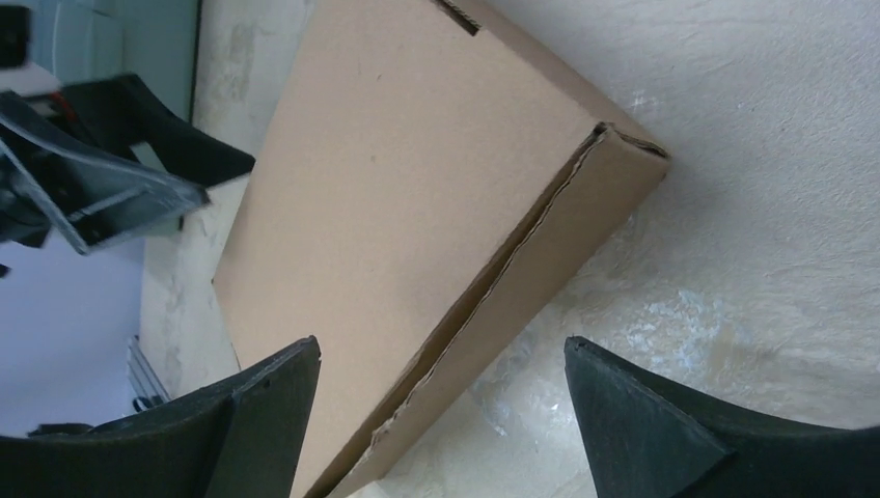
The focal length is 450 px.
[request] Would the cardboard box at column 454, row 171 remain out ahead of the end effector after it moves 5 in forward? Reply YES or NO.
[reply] NO.
